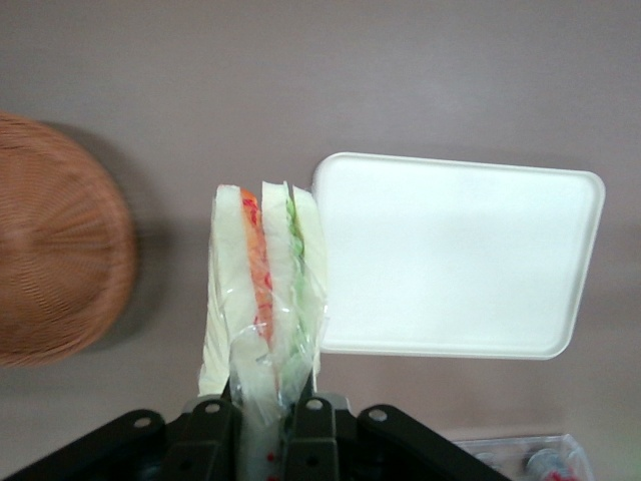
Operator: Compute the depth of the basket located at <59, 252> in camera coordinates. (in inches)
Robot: 18.8
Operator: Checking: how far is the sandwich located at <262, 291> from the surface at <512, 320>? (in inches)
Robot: 19.1
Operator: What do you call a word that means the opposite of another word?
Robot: A word with the opposite meaning is called an antonym.
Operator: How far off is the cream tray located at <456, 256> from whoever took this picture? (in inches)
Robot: 20.5
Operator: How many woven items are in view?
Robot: Just one
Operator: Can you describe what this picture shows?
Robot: A black gripper holds a sandwich in clear wrap above a grey surface, with a white rectangular tray, a round woven basket and part of a clear container nearby.
